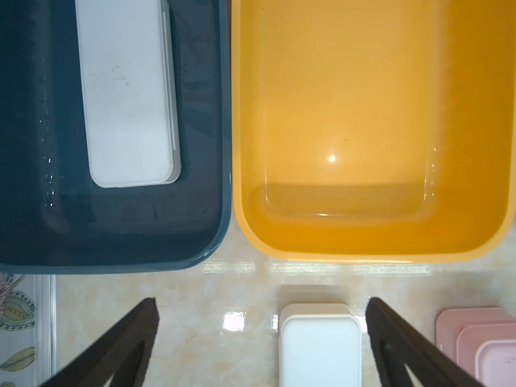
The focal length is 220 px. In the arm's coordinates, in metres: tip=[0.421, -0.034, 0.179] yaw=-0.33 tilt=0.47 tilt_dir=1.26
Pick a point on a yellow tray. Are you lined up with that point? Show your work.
Yellow tray: at (376, 90)
Going straight down, the gripper lands at: (264, 249)
Error right in the picture ≈ 0.131 m
Error up in the picture ≈ 0.157 m
Picture right, in the arm's axes = (cos(yaw), sin(yaw)) = (cos(-0.33), sin(-0.33)) = (0.946, -0.324)
Picture up, in the arm's axes = (-sin(yaw), cos(yaw)) = (0.324, 0.946)
Move = error right × picture right + error up × picture up = 0.131 × (0.946, -0.324) + 0.157 × (0.324, 0.946) = (0.175, 0.106) m
Target = tip + move = (0.421, -0.034) + (0.175, 0.106) = (0.596, 0.072) m
Distance to move = √(0.175² + 0.106²) = 0.205 m
Lined up (within 0.02 m)? 0.205 ≥ 0.02, so no
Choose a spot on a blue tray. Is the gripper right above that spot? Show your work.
Blue tray: at (38, 220)
Going straight down, the gripper lands at: (264, 249)
Error right in the picture ≈ -0.256 m
Error up in the picture ≈ 0.016 m
Picture right, in the arm's axes = (cos(yaw), sin(yaw)) = (cos(-0.33), sin(-0.33)) = (0.946, -0.324)
Picture up, in the arm's axes = (-sin(yaw), cos(yaw)) = (0.324, 0.946)
Move = error right × picture right + error up × picture up = -0.256 × (0.946, -0.324) + 0.016 × (0.324, 0.946) = (-0.237, 0.098) m
Target = tip + move = (0.421, -0.034) + (-0.237, 0.098) = (0.184, 0.064) m
Distance to move = √((-0.237)² + 0.098²) = 0.256 m
Lined up (within 0.02 m)? 0.256 ≥ 0.02, so no
